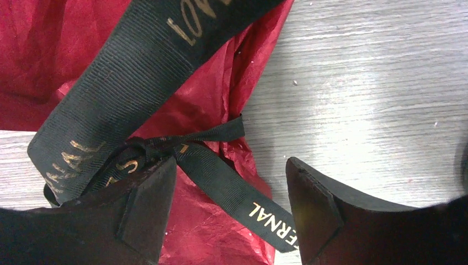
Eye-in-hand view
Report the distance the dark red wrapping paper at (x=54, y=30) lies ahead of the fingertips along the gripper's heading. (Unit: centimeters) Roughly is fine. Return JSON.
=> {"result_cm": 7}
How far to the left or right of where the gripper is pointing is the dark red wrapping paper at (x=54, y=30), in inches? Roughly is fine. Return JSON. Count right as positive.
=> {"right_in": -5}
